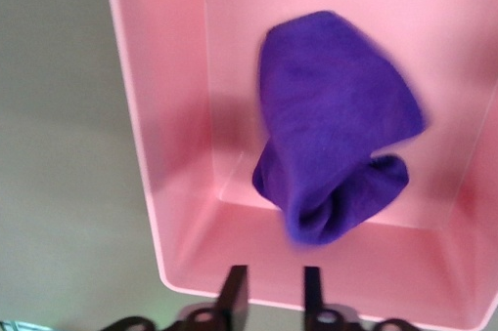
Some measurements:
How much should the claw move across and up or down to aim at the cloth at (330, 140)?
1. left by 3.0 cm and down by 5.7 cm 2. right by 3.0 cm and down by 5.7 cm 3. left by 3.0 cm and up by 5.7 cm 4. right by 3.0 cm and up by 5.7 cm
4
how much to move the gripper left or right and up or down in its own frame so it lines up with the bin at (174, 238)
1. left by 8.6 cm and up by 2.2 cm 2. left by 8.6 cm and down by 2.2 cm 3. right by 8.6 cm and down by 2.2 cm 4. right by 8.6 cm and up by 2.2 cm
2
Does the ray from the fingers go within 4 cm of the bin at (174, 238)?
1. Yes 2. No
2
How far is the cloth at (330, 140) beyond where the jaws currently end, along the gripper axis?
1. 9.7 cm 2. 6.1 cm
1
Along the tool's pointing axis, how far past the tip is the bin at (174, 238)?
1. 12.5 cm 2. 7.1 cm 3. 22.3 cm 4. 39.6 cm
1
